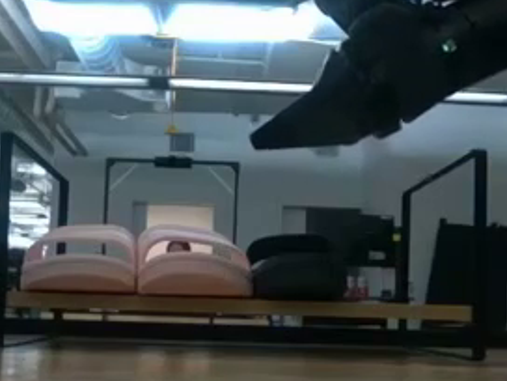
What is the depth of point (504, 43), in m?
0.392
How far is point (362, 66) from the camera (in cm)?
39.9
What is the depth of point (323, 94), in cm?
40.0
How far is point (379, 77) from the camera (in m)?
0.359
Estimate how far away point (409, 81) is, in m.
0.326
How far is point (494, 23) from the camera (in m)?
0.388
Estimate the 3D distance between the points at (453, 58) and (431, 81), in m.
0.080
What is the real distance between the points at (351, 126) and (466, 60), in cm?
8.5
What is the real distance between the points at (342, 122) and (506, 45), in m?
0.115
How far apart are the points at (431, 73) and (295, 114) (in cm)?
10.2
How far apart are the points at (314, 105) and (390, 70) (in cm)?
8.3
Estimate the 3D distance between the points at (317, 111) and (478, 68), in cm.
10.7
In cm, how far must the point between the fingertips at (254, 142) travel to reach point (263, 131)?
1.2
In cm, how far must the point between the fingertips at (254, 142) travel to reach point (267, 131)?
1.4
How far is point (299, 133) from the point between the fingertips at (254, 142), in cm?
3.3
